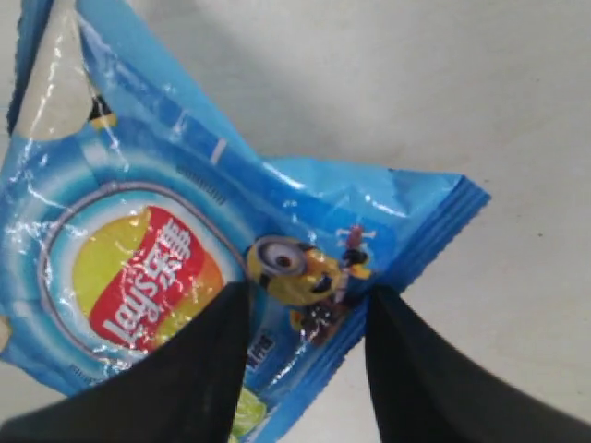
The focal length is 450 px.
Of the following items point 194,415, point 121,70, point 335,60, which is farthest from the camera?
point 335,60

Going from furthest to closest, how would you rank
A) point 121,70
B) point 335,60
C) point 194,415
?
point 335,60 → point 121,70 → point 194,415

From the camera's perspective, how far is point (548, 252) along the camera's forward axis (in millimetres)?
141

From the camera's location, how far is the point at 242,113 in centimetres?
14.3

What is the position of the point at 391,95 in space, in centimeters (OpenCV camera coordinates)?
(2.9, -3.2, 13.5)

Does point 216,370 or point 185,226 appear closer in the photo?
point 216,370

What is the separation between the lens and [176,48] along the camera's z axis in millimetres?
140

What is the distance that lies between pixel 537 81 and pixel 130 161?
0.112m

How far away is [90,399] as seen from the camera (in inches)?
2.62

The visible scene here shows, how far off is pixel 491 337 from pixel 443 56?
0.299 feet

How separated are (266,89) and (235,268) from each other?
56 mm

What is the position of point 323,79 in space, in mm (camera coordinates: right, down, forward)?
(9, -37, 136)

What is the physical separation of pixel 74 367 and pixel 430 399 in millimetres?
103

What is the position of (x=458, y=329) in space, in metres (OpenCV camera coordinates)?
(0.054, 0.042, 0.152)

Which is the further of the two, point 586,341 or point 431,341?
point 586,341

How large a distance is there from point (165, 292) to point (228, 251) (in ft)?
0.068

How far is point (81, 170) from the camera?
0.117m

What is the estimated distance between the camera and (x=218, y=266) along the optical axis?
0.393 feet

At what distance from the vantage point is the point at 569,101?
12.8 cm

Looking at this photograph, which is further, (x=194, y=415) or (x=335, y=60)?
(x=335, y=60)

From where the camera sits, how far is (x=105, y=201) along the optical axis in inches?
4.68

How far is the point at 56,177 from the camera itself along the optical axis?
0.385ft

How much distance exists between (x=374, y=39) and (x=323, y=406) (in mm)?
128
